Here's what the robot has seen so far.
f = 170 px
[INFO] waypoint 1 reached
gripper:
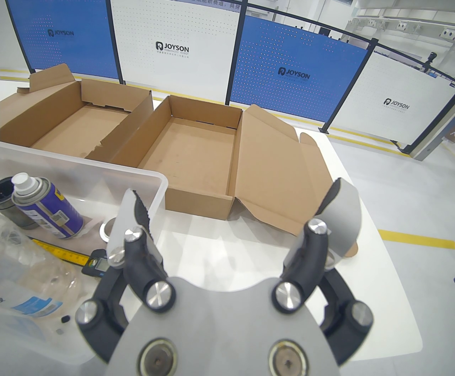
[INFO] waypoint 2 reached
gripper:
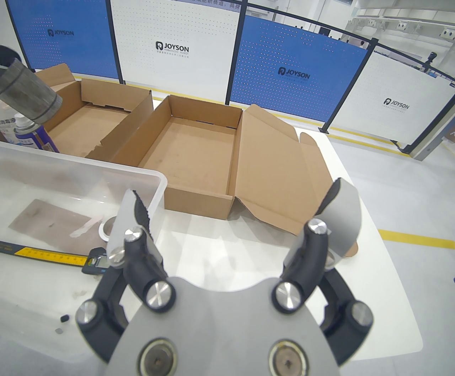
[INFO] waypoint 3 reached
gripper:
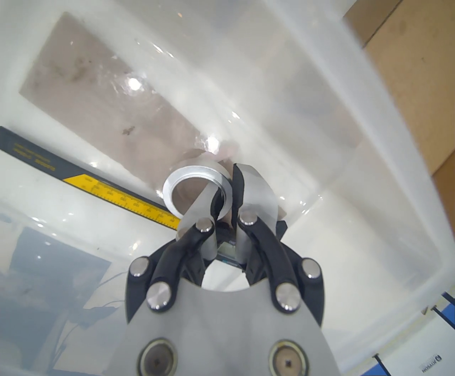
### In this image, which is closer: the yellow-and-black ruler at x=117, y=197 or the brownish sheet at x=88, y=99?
Checking the yellow-and-black ruler at x=117, y=197 against the brownish sheet at x=88, y=99, the one with less depth is the brownish sheet.

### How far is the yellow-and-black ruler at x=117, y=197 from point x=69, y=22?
From the yellow-and-black ruler at x=117, y=197 to point x=69, y=22 it is 11.0 cm.

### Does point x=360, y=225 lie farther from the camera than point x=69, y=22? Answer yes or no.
yes

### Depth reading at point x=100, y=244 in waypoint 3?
Point x=100, y=244 in waypoint 3 appears at a camera distance of 14.7 cm.

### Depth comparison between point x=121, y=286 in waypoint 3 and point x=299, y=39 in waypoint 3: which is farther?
Comparing point x=299, y=39 in waypoint 3 and point x=121, y=286 in waypoint 3, the more distant object is point x=121, y=286 in waypoint 3.

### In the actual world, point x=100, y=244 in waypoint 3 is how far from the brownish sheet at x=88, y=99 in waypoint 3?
As the crow flies, point x=100, y=244 in waypoint 3 to the brownish sheet at x=88, y=99 in waypoint 3 is 12.1 cm.

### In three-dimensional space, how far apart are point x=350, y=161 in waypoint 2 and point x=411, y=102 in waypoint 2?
The actual distance between point x=350, y=161 in waypoint 2 and point x=411, y=102 in waypoint 2 is close to 119.4 cm.

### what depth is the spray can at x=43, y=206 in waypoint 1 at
The image puts the spray can at x=43, y=206 in waypoint 1 at a depth of 18.7 cm.

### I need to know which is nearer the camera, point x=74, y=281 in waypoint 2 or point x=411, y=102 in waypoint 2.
Point x=74, y=281 in waypoint 2 and point x=411, y=102 in waypoint 2 differ in depth, and the closer of them is point x=74, y=281 in waypoint 2.

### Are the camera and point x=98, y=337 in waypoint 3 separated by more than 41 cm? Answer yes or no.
no

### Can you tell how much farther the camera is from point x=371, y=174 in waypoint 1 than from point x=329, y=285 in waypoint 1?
The camera's distance to point x=371, y=174 in waypoint 1 is greater than its distance to point x=329, y=285 in waypoint 1 by 176.5 cm.

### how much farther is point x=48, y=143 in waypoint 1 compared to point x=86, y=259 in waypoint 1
Taking point x=86, y=259 in waypoint 1 as the reference, point x=48, y=143 in waypoint 1 is farther away by 13.9 cm.

